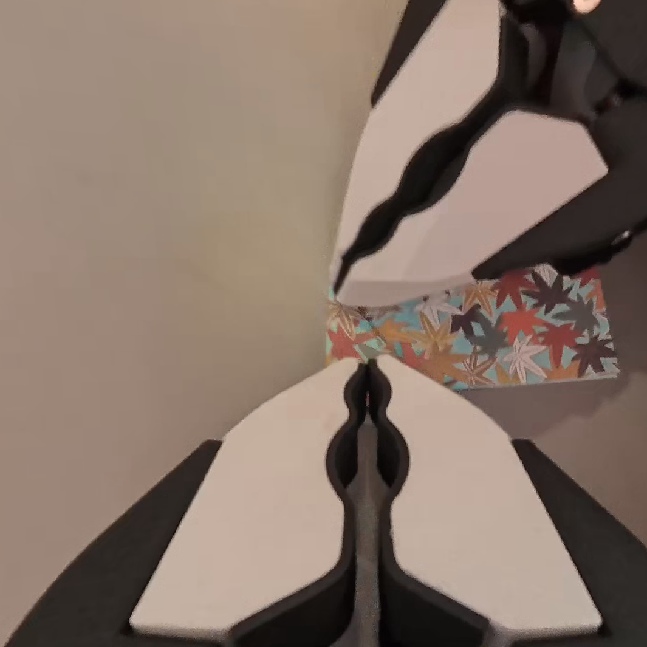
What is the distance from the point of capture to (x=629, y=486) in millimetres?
160

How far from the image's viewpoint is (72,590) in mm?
66

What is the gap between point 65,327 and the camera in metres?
0.180

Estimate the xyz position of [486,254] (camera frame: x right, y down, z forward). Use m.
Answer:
(0.044, -0.016, 0.130)

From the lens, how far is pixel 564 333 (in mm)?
179

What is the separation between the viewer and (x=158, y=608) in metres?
0.062

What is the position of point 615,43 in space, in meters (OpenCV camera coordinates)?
(0.062, -0.056, 0.106)

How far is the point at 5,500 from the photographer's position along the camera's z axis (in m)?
0.162

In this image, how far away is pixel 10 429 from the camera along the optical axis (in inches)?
6.66

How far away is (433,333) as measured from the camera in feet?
0.585

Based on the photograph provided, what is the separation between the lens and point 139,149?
0.662 feet

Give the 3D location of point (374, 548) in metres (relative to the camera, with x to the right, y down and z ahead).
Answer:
(0.018, 0.078, 0.155)

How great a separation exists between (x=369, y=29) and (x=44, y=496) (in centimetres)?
21.3
